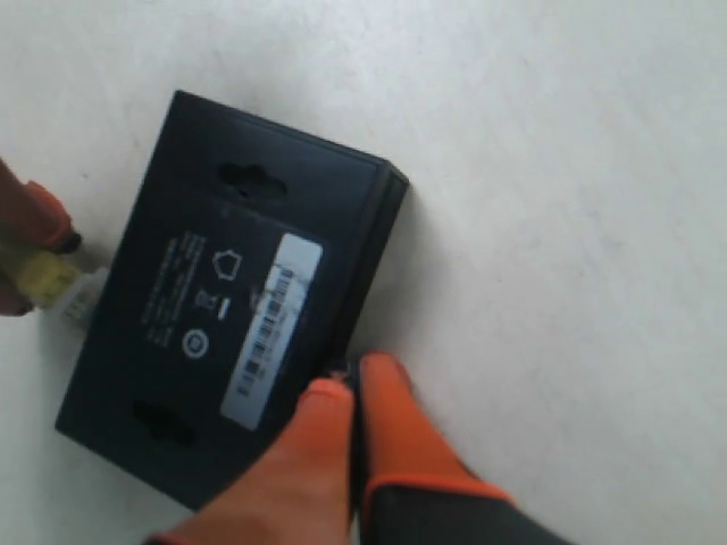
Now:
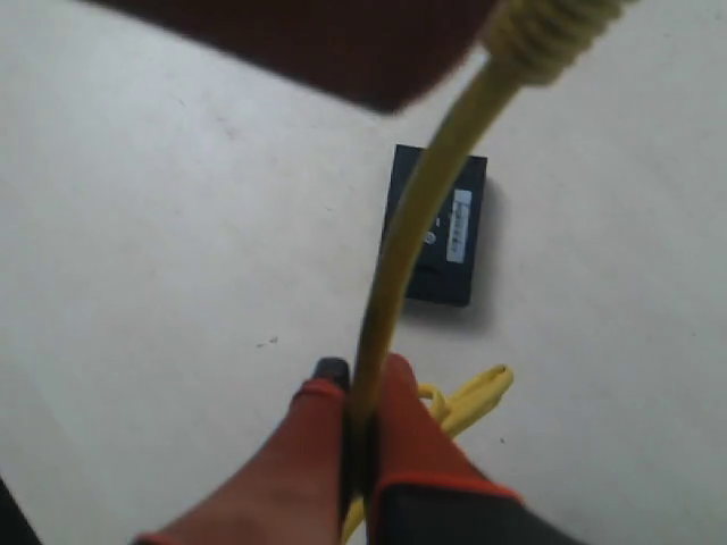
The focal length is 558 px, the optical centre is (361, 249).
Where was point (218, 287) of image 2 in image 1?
out of view
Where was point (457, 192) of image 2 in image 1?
[285, 243]
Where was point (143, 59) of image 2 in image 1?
out of view
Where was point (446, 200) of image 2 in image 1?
[259, 258]
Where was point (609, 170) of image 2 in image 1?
out of view
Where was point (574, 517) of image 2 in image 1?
out of view
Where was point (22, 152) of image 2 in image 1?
out of view
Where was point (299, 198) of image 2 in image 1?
[42, 161]
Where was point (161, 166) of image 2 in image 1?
out of view
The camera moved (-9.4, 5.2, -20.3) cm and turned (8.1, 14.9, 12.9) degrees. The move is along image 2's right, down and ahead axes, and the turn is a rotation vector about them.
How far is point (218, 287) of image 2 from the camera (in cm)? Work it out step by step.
Same point in image 1: out of view, so can't triangulate
Depth by eye ≈ 33.2 cm
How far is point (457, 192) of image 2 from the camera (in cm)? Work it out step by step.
Same point in image 1: (285, 243)
Lens distortion: small
Corrected for the turn = (285, 243) rotated by (-8.1, -14.9, -12.9) degrees = (137, 361)
Disparity in x = 137 - 457 = -320 px
Pixels from centre = 137 - 361 = -224 px
Depth = (focal length · move right - pixels from centre · move ahead) / disparity = (558 · (-9.4) - (-224) · (-20.3)) / (-320) = (-5245.2 - 4547.2) / (-320) = -9792.4 / (-320) = 30.6 cm
